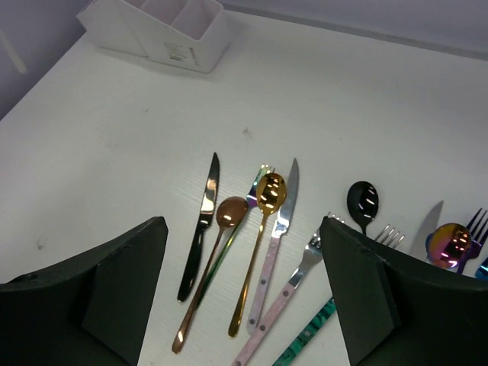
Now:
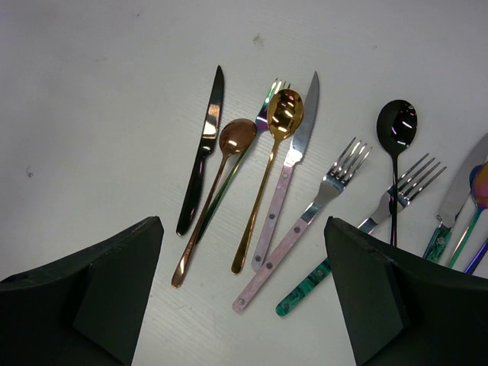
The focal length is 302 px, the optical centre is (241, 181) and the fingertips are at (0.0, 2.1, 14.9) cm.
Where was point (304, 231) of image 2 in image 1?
[292, 294]
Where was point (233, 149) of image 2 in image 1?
[228, 222]
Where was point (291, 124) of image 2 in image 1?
[276, 202]
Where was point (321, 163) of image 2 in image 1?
[303, 234]
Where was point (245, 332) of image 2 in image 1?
out of view
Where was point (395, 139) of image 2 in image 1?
[362, 213]
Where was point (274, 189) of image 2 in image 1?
[264, 257]
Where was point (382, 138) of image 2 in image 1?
[352, 212]
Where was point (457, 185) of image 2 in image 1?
[416, 250]
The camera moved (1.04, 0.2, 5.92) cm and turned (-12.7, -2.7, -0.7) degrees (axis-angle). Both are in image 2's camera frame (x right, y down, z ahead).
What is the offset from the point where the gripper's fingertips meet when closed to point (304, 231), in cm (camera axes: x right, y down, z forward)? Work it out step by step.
In image 1: (292, 294)
Lens distortion: small
Corrected for the turn = (292, 294) rotated by (12.7, 2.7, 0.7) degrees = (303, 224)
Parallax in y = 224 - 231 = -7 px, too small to triangulate
Depth by eye ≈ 31.2 cm
Right of the camera = (x - centre x) · depth / focal length = (304 - 241) · 31.2 / 302 = 6.5 cm
Down from the camera = (y - centre y) · depth / focal length = (231 - 181) · 31.2 / 302 = 5.2 cm
From the fingertips = (right, down, depth) - fingertips = (6.5, 5.2, 31.2) - (0.0, 2.1, 14.9) = (6.5, 3.1, 16.3) cm
Between the fingers? no
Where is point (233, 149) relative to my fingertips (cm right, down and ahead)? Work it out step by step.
In image 1: (228, 222)
Lens distortion: small
Corrected for the turn = (228, 222) rotated by (12.7, 2.7, 0.7) degrees = (242, 155)
Parallax in x = 242 - 233 = 9 px, too small to triangulate
Depth by eye ≈ 33.8 cm
Right of the camera = (x - centre x) · depth / focal length = (233 - 241) · 33.8 / 302 = -0.9 cm
Down from the camera = (y - centre y) · depth / focal length = (149 - 181) · 33.8 / 302 = -3.6 cm
From the fingertips = (right, down, depth) - fingertips = (-0.9, -3.6, 33.8) - (0.0, 2.1, 14.9) = (-0.9, -5.7, 18.9) cm
Between the fingers? no
